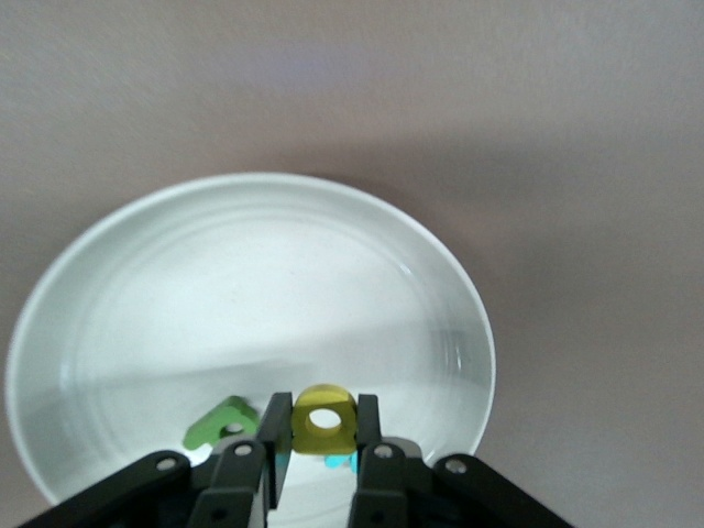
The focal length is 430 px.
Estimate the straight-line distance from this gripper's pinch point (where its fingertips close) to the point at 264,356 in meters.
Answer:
0.048

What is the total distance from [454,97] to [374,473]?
14.5 centimetres

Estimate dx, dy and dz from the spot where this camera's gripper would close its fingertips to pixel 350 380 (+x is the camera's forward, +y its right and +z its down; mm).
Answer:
(43, 9, -4)

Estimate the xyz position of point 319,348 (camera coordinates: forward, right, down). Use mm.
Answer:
(198, -16, 38)

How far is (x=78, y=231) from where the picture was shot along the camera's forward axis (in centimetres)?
17.1

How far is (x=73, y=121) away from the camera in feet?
0.519

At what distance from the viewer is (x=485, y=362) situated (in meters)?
0.190

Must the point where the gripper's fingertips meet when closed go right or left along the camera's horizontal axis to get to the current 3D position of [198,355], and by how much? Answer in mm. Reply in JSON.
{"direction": "left", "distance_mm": 59}

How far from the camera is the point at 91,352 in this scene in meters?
0.176

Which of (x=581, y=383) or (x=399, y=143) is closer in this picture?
(x=399, y=143)

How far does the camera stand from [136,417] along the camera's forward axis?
19.4 centimetres

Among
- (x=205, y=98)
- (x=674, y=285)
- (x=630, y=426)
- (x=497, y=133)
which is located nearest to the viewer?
(x=205, y=98)

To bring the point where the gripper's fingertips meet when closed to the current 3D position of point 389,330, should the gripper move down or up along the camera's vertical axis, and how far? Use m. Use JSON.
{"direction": "up", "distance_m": 0.029}

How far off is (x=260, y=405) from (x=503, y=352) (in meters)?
0.125

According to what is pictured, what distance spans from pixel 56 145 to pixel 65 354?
0.082m

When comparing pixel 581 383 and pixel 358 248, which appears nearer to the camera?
pixel 358 248

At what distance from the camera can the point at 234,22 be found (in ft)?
0.512

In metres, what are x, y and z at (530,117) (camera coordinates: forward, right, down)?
(0.183, 0.076, -0.064)

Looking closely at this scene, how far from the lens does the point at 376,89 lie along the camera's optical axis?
17.1cm

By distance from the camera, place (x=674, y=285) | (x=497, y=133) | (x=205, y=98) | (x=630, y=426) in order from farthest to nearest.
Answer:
(x=630, y=426)
(x=674, y=285)
(x=497, y=133)
(x=205, y=98)

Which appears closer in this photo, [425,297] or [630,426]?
[425,297]

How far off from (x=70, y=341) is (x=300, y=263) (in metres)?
0.097

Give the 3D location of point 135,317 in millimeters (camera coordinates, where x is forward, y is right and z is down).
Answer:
(179, -92, 22)

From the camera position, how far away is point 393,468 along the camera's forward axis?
111mm

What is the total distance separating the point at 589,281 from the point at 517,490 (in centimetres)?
14.5

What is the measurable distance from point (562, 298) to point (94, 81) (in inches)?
8.89

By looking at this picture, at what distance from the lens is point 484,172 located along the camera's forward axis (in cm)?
18.8
